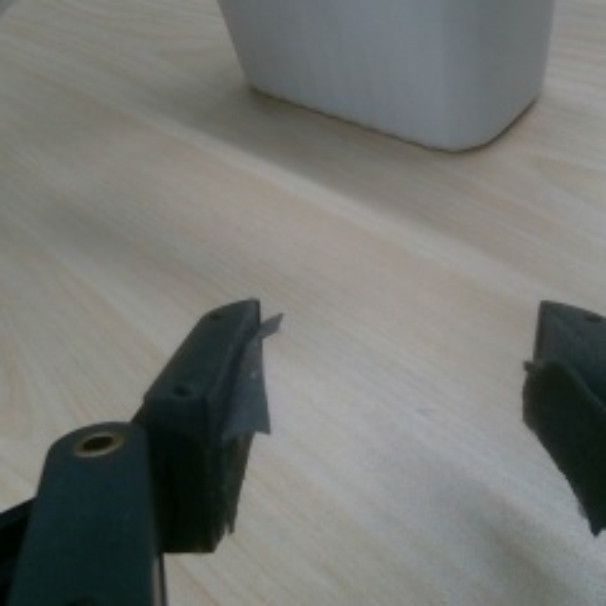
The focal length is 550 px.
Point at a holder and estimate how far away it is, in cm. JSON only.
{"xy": [395, 64], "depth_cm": 20.7}
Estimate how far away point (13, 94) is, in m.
0.332
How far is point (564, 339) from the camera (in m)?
0.087
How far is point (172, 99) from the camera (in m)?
0.293
